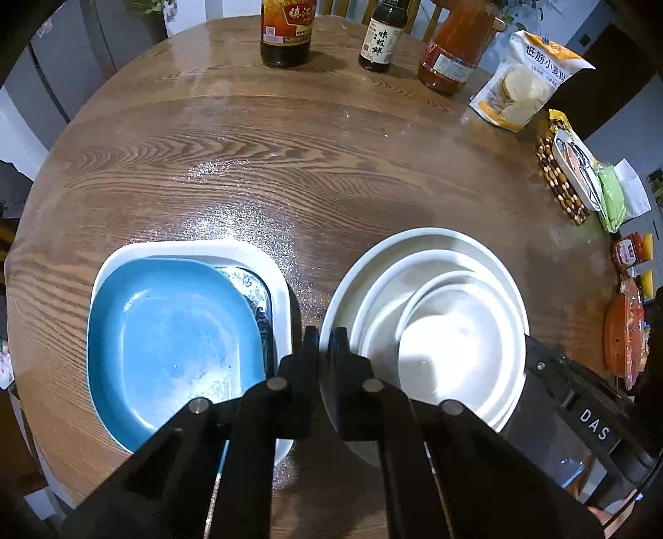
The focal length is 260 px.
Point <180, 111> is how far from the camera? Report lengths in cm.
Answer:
20.0
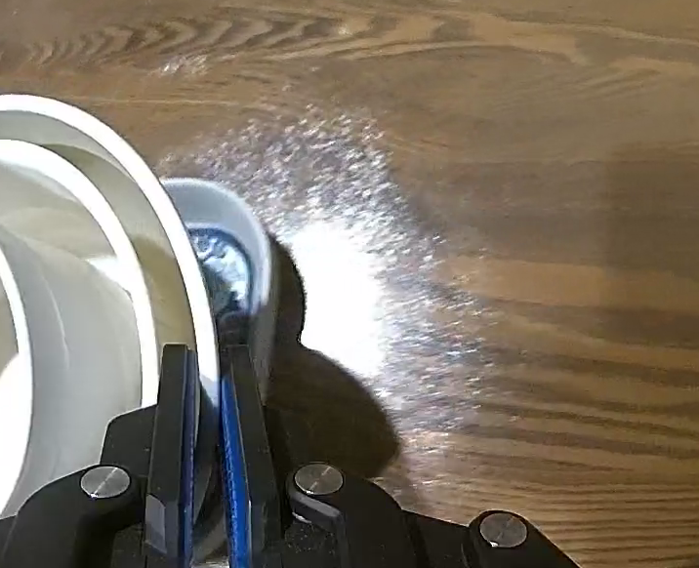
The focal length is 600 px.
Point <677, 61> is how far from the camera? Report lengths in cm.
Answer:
22.8
